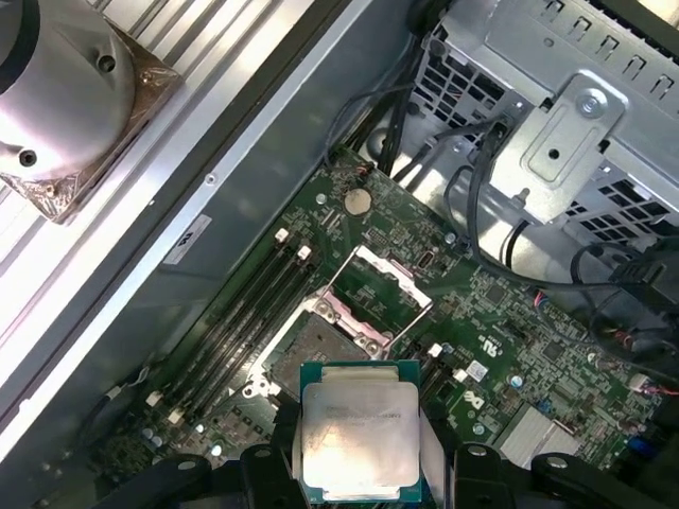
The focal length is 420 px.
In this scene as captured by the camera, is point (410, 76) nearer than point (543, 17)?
No

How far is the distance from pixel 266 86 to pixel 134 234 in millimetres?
80

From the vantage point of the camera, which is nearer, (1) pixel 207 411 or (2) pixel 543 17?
(2) pixel 543 17

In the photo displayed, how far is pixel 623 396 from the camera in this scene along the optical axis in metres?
0.30

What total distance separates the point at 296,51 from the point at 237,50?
0.21 m

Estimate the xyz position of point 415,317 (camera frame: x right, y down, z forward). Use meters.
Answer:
(0.058, 0.043, 0.310)

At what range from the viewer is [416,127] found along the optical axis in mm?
339

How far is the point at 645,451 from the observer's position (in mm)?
294

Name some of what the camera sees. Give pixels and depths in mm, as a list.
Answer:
- cpu cover (382, 280): 312 mm

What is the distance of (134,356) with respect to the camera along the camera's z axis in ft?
0.87

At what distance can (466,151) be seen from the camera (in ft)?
1.08

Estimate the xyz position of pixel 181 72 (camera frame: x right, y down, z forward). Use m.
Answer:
(-0.130, -0.157, 0.350)

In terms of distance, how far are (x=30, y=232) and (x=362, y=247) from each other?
0.28 meters

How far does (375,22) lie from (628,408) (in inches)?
12.34

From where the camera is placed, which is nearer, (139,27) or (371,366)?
(371,366)

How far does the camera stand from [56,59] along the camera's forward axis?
0.27 meters

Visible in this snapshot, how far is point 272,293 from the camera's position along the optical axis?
30.8 cm

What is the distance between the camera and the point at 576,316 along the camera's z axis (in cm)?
31.9
